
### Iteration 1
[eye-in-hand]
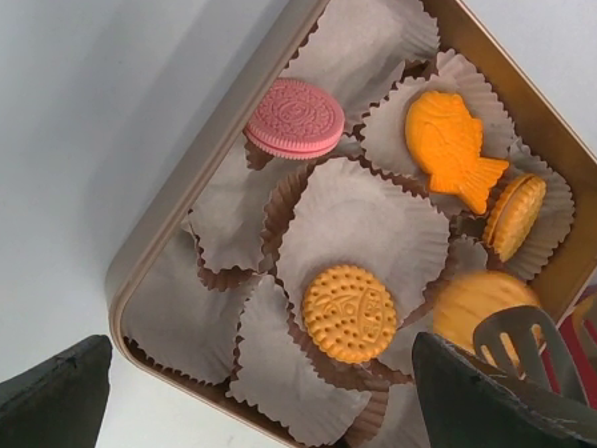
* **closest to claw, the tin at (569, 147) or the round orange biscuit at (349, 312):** The round orange biscuit

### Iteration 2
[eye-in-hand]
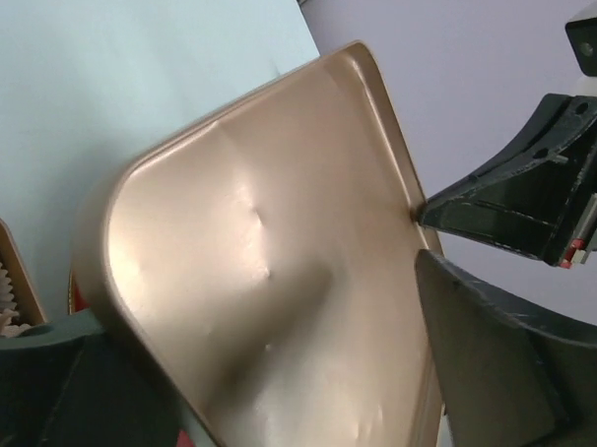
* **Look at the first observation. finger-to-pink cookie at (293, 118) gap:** 11.1 cm
